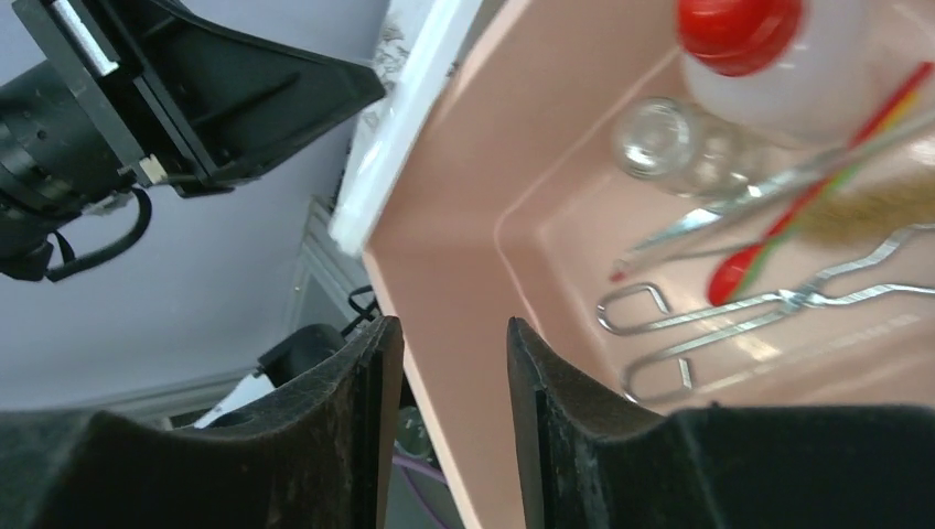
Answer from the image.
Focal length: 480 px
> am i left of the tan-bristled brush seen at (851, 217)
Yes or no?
Yes
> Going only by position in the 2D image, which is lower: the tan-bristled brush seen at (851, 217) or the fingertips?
The fingertips
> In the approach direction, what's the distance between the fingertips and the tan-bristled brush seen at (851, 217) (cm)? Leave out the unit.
8.8
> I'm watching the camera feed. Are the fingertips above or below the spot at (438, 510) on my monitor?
Above
